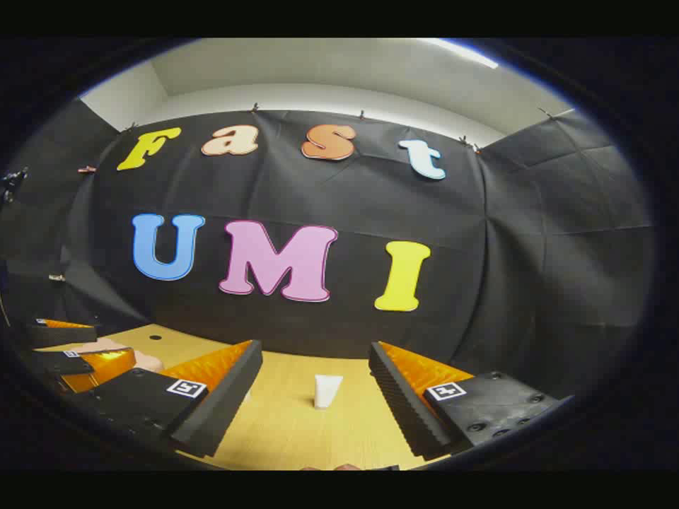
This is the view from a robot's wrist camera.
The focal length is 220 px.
How far is the spot at pixel (342, 281) from me, looking through this camera? -> 70.9 cm
From the camera's point of view, which is nearer: the spot at pixel (270, 381) or the spot at pixel (382, 238)? -> the spot at pixel (270, 381)
Please tell me the depth of the spot at pixel (287, 148) as seen from the camera. -> 70.4 cm
depth from camera for the spot at pixel (167, 199) -> 59.0 cm
dist the spot at pixel (270, 381) to the spot at pixel (382, 238)? -> 64.9 cm
The spot at pixel (287, 148) and the spot at pixel (443, 295): distance? -> 87.9 cm
How far does the spot at pixel (402, 295) lie from the point of view of this shot? -> 73.3 cm
How much distance separates the camera from the spot at pixel (443, 295)? -> 75.6 cm
